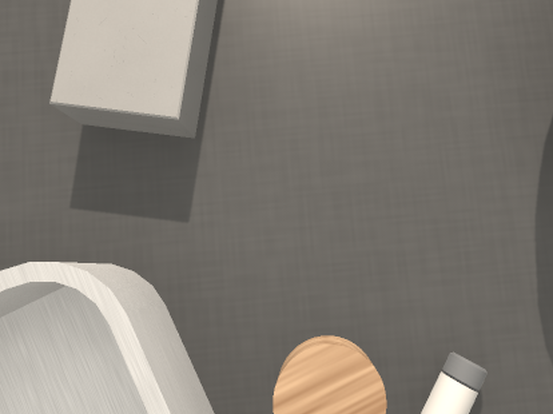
Distance from camera to the cylinder seen at [325, 393]: does it exceed 0.3 m? Write 1 for yes and 0 for no.
0

distance from camera to the spot at pixel [449, 295]?
0.195 m or so.

What's the depth to the spot at pixel [98, 3]?
Maybe 0.193 m.

For this image, determine the depth of the spot at pixel [536, 246].
Close to 0.195 m.

From where this photo was taken, how far away is the spot at pixel [230, 71]?
The camera is 0.214 m from the spot at pixel [230, 71].

Checking: how far is the spot at pixel [550, 210] from my camera right now?
I'd estimate 0.197 m.

